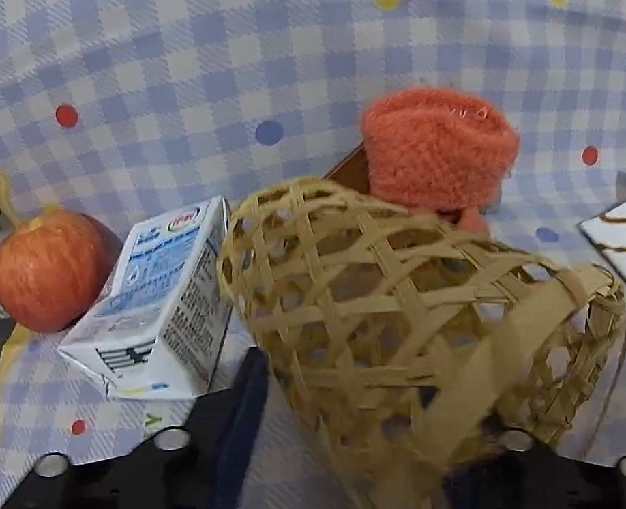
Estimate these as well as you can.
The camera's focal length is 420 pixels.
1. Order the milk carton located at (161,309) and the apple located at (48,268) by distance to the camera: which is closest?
milk carton
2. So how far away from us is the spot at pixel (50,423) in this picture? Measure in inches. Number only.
7.1
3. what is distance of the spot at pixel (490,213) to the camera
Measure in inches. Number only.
9.5
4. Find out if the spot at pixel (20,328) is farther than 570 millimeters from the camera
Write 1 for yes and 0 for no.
0
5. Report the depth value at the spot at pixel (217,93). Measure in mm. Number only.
200
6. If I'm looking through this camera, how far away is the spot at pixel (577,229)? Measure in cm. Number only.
22.3
